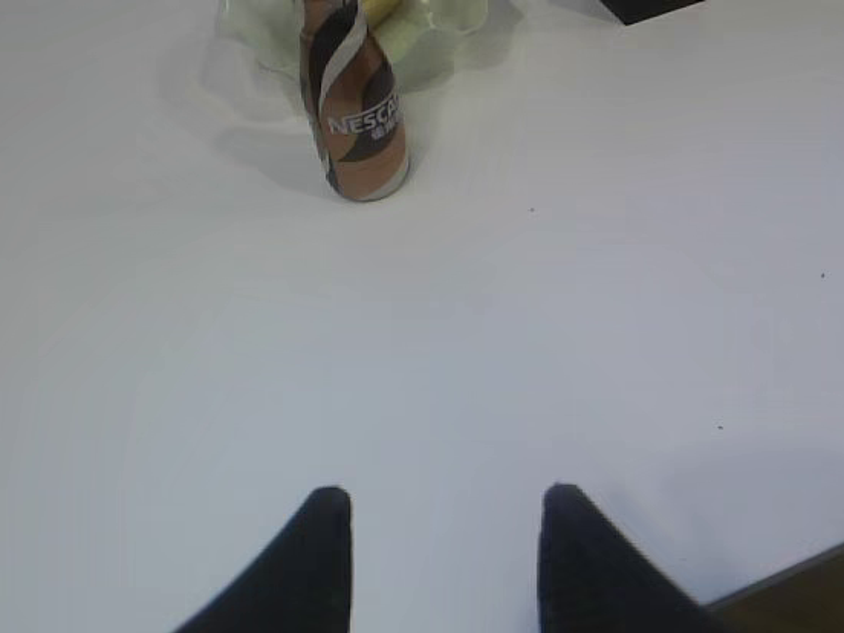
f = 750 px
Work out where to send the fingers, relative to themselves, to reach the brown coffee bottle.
5.1 centimetres to the left / 5.1 centimetres up / 35.4 centimetres forward
